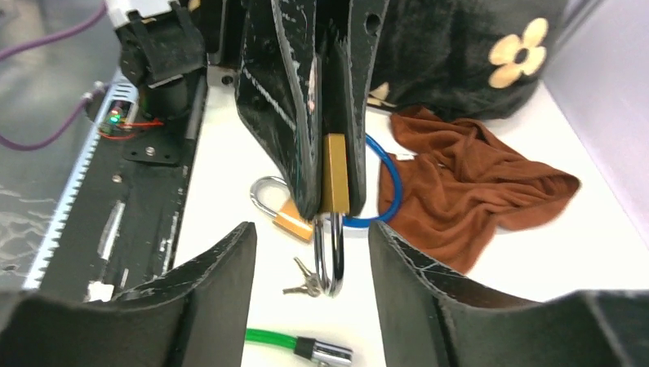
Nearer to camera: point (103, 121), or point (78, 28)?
Point (103, 121).
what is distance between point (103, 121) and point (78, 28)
Approx. 21.5 cm.
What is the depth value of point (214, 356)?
Approx. 9.0 cm.
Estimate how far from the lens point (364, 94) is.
Approx. 14.8 cm.
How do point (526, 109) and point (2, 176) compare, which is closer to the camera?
Point (2, 176).
